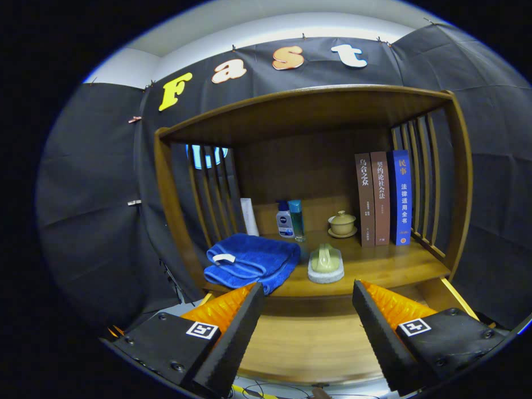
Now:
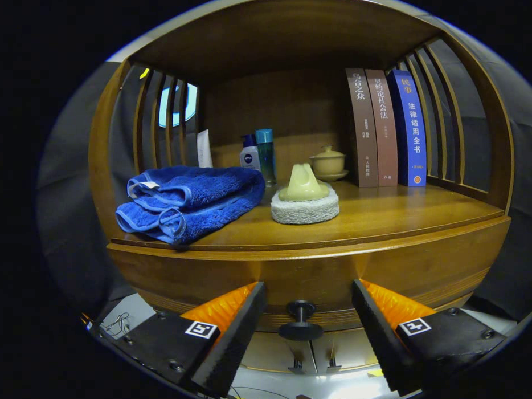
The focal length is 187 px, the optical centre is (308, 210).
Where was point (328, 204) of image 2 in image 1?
[338, 274]
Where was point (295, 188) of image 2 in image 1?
[321, 265]
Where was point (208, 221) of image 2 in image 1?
[275, 282]
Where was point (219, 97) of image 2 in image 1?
[251, 160]
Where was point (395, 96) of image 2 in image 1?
[392, 177]
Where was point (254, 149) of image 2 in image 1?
[287, 213]
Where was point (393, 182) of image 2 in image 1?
[386, 242]
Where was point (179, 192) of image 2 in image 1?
[257, 268]
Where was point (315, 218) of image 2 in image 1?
[331, 281]
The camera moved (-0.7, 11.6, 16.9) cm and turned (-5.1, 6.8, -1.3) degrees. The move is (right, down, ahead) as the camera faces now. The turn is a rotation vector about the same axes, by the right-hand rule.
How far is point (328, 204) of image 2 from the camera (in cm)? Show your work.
Match in image 1: (338, 274)
Lens distortion: too large to triangulate
Depth by eye: about 17.9 cm
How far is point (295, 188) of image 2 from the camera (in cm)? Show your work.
Match in image 1: (321, 265)
Lens distortion: too large to triangulate
Depth by eye: about 18.7 cm
